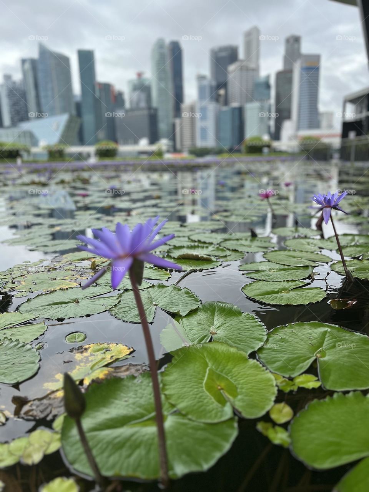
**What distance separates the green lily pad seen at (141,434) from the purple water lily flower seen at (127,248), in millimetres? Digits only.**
240

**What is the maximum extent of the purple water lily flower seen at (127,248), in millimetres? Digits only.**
105

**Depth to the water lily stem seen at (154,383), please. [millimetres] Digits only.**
436

